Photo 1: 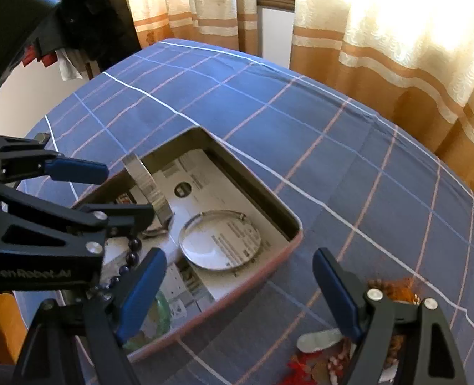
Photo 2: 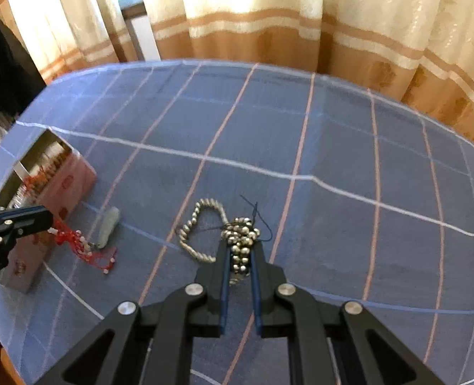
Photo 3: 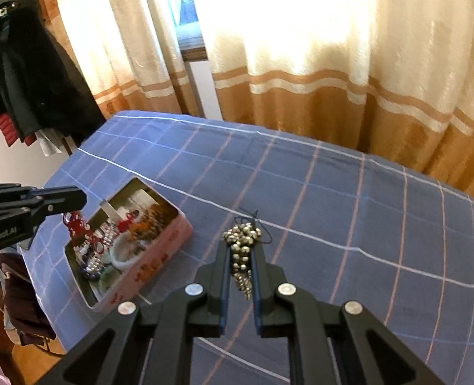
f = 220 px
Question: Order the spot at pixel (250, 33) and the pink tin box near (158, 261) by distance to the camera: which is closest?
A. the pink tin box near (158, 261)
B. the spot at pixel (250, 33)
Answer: A

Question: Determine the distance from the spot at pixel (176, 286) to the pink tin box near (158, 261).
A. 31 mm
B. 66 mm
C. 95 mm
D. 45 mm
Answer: D

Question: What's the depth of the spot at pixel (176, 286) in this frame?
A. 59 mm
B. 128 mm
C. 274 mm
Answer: C

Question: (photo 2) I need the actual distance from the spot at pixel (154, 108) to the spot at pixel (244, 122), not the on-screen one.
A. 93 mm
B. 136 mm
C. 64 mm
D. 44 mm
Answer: B

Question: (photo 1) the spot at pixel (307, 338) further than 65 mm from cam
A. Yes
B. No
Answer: A

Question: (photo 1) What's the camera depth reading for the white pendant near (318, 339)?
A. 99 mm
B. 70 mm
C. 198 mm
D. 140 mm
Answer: D

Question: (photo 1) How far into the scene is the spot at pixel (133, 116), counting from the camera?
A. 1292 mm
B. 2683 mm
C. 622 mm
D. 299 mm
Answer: D

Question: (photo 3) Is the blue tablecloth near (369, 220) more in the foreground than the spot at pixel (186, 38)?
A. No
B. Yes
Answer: B

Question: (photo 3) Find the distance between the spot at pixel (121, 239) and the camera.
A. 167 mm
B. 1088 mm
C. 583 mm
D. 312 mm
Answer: D

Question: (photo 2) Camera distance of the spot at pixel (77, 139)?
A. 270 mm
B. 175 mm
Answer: A

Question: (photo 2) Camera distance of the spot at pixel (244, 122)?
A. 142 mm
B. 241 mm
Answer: B

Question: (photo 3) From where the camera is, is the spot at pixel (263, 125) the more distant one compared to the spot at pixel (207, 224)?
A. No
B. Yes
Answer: B

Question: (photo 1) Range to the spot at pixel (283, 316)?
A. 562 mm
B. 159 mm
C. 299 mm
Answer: B

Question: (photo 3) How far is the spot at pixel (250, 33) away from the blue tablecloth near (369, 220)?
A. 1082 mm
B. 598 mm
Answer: B

